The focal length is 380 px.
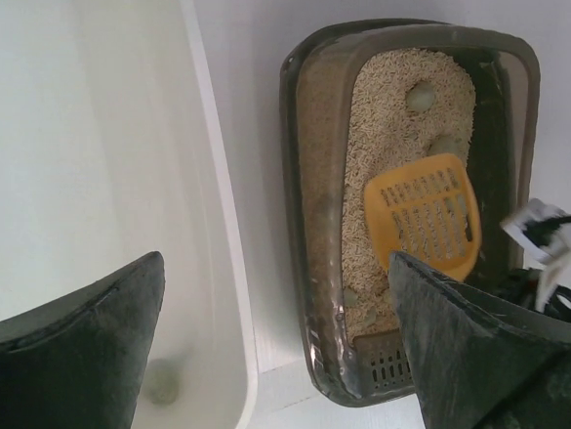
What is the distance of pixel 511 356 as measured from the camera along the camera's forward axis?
0.233 ft

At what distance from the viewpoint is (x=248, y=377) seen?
0.28 meters

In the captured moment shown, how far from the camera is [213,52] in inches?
13.25

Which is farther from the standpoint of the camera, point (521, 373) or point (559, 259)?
point (559, 259)

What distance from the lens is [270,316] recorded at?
15.17 inches

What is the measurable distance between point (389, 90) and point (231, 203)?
0.728 ft

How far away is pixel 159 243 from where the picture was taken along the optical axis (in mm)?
334

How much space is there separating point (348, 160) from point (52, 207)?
267mm

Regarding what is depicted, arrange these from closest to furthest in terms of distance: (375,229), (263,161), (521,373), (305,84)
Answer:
(521,373), (305,84), (263,161), (375,229)

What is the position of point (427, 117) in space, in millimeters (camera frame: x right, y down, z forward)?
(150, -102, 403)

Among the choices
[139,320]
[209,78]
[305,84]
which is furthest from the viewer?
[305,84]

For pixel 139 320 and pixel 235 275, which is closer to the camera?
pixel 139 320

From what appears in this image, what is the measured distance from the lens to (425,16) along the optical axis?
1.377 feet

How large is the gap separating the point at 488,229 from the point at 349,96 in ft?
0.88

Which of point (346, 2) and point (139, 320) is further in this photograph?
point (346, 2)

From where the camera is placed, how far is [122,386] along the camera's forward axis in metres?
0.11

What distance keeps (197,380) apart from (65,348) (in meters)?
0.30

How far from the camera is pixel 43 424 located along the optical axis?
0.07m

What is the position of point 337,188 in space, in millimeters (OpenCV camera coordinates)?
(39, -20, 291)

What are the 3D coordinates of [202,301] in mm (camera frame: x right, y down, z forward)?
(-75, 79, 344)

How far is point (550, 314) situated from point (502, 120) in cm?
21.7

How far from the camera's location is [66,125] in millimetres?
297

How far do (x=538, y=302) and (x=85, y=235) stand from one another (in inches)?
13.84
